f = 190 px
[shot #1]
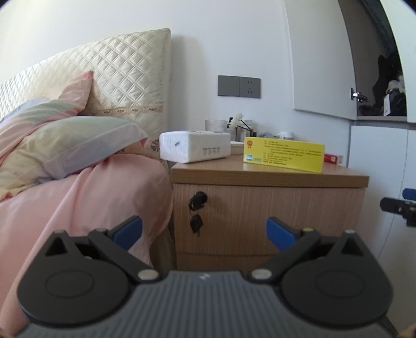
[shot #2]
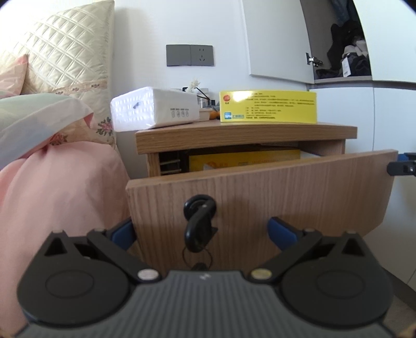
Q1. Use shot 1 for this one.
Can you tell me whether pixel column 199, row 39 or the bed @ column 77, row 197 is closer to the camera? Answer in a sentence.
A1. Depth-wise, of pixel column 199, row 39 and the bed @ column 77, row 197, the nearer is the bed @ column 77, row 197.

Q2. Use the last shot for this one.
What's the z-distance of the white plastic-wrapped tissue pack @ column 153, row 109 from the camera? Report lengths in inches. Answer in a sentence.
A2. Along the camera's viewing axis, the white plastic-wrapped tissue pack @ column 153, row 109 is 9.2 inches out.

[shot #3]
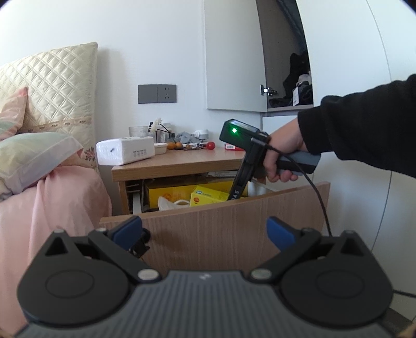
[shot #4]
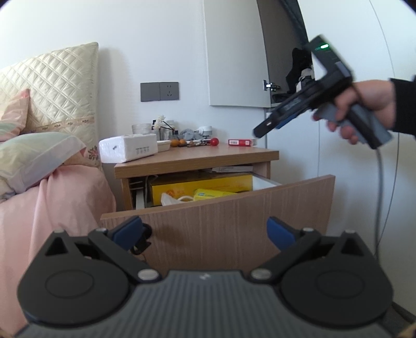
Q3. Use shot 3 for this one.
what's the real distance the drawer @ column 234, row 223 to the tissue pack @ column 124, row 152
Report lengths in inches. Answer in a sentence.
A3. From the drawer @ column 234, row 223 to the tissue pack @ column 124, row 152 it is 11.0 inches.

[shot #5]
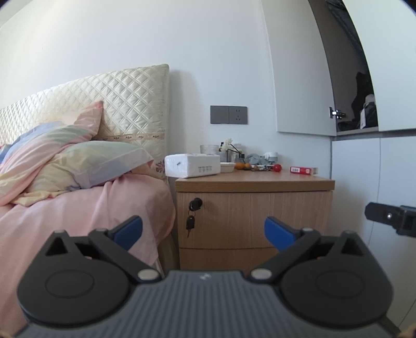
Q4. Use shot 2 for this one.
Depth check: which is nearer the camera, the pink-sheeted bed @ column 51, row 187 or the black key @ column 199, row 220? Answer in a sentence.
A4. The nearer to the camera, of the pink-sheeted bed @ column 51, row 187 and the black key @ column 199, row 220, is the black key.

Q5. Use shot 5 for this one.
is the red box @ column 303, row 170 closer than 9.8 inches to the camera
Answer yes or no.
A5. No

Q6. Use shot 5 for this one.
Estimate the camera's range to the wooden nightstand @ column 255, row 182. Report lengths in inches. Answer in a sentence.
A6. The distance from the camera to the wooden nightstand @ column 255, row 182 comes out to 16.4 inches.

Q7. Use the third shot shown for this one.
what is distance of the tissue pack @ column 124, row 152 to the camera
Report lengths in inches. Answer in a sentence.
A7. The tissue pack @ column 124, row 152 sits 15.3 inches from the camera.

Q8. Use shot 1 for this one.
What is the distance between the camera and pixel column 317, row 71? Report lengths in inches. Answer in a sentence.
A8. The distance between the lens and pixel column 317, row 71 is 25.1 inches.

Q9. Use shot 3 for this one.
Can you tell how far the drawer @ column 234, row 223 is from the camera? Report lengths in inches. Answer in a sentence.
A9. Measured from the camera, the drawer @ column 234, row 223 is 10.0 inches away.

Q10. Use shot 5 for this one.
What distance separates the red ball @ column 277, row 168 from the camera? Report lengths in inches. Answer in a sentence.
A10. The picture puts the red ball @ column 277, row 168 at a depth of 25.3 inches.

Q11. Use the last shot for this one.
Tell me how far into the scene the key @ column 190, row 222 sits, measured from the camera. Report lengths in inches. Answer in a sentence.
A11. Relative to the camera, the key @ column 190, row 222 sits at a depth of 16.1 inches.

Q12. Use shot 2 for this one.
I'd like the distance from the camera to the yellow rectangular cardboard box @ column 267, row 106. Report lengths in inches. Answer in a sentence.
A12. The estimated depth of the yellow rectangular cardboard box @ column 267, row 106 from the camera is 10.9 inches.

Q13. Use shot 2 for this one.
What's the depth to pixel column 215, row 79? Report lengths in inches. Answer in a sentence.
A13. From the look of it, pixel column 215, row 79 is 25.1 inches from the camera.

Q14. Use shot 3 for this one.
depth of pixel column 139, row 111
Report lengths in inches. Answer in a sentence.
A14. Looking through the camera, pixel column 139, row 111 is about 29.6 inches away.

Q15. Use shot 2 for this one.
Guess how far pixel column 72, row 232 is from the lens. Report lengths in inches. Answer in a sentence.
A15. The range from the camera to pixel column 72, row 232 is 5.5 inches.

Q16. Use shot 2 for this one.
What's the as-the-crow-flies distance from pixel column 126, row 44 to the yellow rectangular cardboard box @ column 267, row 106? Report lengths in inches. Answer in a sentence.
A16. Pixel column 126, row 44 and the yellow rectangular cardboard box @ column 267, row 106 are 21.8 inches apart.

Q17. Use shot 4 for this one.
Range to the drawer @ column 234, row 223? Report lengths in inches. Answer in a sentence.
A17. The drawer @ column 234, row 223 has a depth from the camera of 9.8 inches.

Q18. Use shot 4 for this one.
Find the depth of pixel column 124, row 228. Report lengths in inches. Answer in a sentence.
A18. The distance between the lens and pixel column 124, row 228 is 4.3 inches.

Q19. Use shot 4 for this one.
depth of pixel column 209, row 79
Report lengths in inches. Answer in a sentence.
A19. Pixel column 209, row 79 has a depth from the camera of 31.9 inches.

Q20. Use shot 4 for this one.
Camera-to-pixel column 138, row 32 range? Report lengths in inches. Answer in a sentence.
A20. The camera is separated from pixel column 138, row 32 by 26.0 inches.

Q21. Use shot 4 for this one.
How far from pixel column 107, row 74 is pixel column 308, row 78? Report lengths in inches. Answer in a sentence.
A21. The straight-line distance between pixel column 308, row 78 and pixel column 107, row 74 is 36.9 inches.

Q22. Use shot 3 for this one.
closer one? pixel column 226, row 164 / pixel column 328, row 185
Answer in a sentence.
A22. Checking pixel column 226, row 164 against pixel column 328, row 185, the one with less depth is pixel column 328, row 185.

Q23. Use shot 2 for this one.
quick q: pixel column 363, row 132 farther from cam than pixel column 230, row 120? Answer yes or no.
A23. Yes

